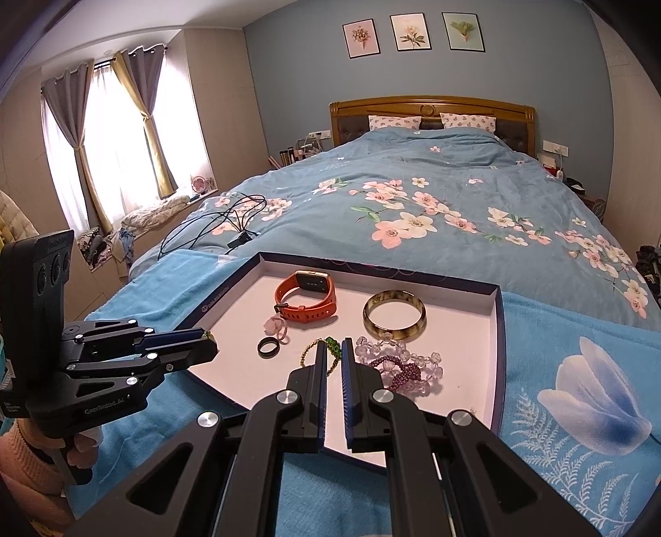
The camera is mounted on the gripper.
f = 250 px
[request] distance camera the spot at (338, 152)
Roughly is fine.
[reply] about 1.5 metres
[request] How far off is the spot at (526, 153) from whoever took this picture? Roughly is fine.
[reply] about 1.3 metres
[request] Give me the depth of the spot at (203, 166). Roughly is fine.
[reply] about 2.1 metres
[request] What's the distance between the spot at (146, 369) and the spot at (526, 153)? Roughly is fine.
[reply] about 2.2 metres
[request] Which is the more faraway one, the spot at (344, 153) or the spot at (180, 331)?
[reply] the spot at (344, 153)
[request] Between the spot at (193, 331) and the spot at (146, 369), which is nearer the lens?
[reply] the spot at (146, 369)
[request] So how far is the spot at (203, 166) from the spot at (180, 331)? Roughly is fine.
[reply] about 2.5 metres
